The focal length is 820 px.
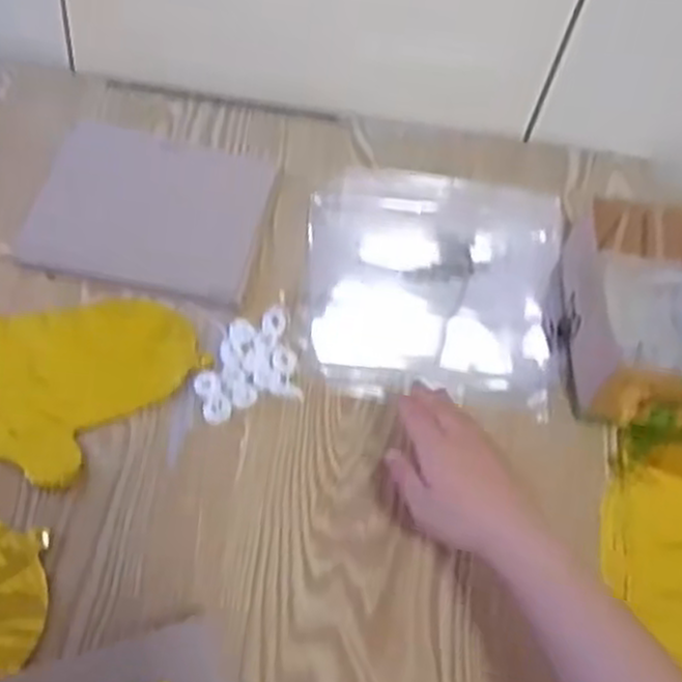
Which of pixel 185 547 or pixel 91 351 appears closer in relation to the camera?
pixel 185 547

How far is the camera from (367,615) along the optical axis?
1.779ft

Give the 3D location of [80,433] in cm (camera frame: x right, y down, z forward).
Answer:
(-19.3, 6.8, 59.0)

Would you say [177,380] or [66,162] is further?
[66,162]

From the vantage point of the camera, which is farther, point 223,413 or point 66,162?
point 66,162

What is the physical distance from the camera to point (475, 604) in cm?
56.1

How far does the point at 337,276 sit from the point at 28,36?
3.316 feet

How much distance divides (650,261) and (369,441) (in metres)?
0.31

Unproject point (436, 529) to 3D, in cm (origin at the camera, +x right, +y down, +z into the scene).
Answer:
(6.0, 11.8, 51.2)

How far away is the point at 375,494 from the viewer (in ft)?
1.98

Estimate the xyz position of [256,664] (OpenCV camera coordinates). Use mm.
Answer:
(-54, 209, 508)

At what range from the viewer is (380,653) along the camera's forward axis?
1.724 ft

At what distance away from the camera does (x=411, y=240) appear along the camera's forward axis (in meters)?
0.75

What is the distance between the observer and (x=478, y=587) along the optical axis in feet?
1.87

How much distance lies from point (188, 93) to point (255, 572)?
0.53 m

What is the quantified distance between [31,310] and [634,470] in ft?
1.62

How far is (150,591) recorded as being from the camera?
1.733 feet

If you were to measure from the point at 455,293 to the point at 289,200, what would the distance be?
7.01 inches

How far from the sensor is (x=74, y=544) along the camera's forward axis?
0.54m

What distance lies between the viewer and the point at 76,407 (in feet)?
1.98

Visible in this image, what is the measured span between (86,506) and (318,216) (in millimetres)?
341

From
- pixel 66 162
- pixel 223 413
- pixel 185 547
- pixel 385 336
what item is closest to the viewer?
pixel 185 547

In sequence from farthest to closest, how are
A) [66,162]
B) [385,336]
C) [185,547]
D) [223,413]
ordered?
[66,162] → [385,336] → [223,413] → [185,547]
